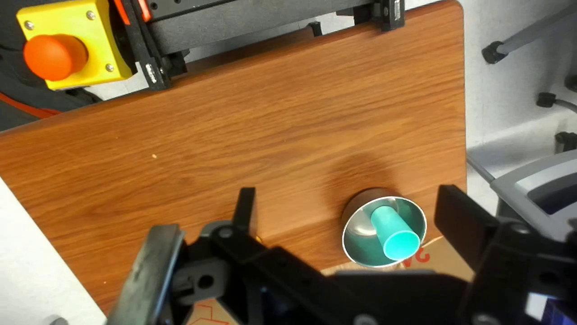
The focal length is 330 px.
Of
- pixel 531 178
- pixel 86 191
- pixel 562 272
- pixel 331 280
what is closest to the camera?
pixel 331 280

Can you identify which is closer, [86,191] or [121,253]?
[86,191]

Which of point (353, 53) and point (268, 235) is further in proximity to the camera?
point (268, 235)

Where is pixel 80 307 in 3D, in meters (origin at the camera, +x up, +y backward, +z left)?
(-0.644, -1.481, 0.938)

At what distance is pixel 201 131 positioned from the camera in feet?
1.367

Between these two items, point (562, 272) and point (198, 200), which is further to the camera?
point (198, 200)

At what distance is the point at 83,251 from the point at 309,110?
375 millimetres

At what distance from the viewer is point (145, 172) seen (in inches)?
16.98

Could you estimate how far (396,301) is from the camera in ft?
0.281

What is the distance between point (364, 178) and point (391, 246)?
101mm

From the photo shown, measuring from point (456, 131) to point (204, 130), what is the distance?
34.4 centimetres

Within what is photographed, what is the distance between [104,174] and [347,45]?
0.343m

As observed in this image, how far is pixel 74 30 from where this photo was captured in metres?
0.307

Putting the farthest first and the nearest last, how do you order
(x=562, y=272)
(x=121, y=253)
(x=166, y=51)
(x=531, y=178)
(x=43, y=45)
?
1. (x=531, y=178)
2. (x=121, y=253)
3. (x=166, y=51)
4. (x=43, y=45)
5. (x=562, y=272)

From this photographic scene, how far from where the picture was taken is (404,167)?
47.7 centimetres

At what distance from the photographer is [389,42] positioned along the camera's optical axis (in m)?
0.394

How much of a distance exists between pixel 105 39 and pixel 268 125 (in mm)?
196

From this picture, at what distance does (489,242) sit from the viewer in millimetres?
122

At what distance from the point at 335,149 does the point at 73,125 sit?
1.068 ft

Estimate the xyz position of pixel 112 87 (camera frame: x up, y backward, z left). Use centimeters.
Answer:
(18.7, -81.5, 43.8)

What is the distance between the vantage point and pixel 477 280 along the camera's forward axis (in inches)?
3.33

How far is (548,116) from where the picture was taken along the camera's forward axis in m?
1.375

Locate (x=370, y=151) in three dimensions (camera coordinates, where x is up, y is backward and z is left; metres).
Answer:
(0.016, -0.458, -0.112)
